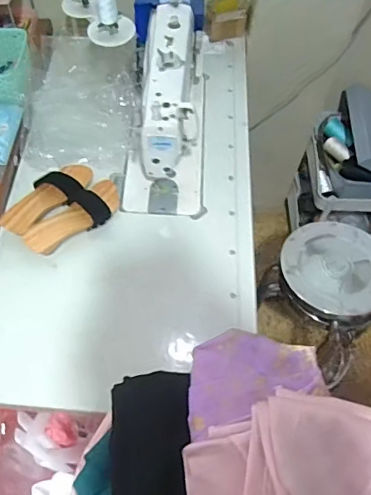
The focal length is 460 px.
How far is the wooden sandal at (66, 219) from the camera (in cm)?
97.4
